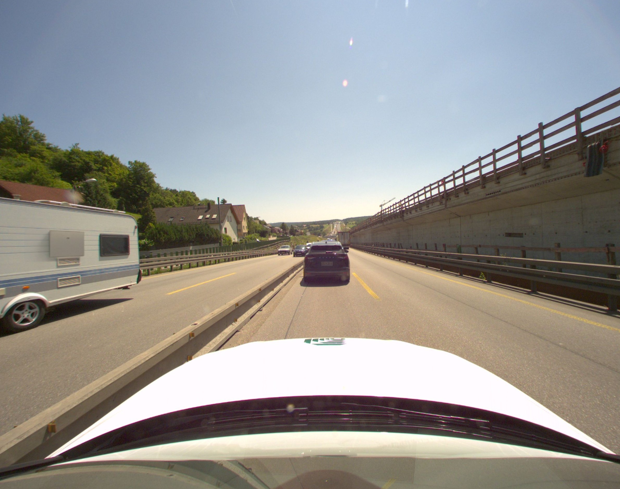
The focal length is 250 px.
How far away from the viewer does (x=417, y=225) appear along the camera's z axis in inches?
1024

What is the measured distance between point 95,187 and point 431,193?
111 ft

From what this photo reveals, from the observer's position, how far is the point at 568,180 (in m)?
8.70

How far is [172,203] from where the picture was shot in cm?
7428

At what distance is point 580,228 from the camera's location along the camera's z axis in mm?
9209

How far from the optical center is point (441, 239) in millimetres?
20753

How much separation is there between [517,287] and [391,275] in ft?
14.9

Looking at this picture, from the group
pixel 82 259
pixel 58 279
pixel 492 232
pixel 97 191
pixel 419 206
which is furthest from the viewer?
pixel 97 191

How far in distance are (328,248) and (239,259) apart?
20.5 meters

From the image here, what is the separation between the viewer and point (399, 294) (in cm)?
717

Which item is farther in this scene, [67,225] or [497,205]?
[497,205]

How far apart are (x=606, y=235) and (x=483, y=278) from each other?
4013 millimetres

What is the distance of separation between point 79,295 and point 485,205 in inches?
690

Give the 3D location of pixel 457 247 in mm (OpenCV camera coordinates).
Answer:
(9163, 156, 15164)

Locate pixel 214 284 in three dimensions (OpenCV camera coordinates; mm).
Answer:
(-3711, 1559, 10067)

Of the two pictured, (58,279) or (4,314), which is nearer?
(4,314)

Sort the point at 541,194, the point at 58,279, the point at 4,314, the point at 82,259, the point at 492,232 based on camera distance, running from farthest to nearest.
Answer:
the point at 492,232, the point at 541,194, the point at 82,259, the point at 58,279, the point at 4,314

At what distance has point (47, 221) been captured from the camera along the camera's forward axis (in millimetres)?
5389

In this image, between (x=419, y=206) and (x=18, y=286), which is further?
(x=419, y=206)

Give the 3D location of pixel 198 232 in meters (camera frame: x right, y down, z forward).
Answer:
(-15.95, -1.70, 37.30)

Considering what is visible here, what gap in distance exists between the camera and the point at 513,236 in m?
12.7

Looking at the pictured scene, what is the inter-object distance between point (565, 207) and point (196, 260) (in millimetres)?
20621

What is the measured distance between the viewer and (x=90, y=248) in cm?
637
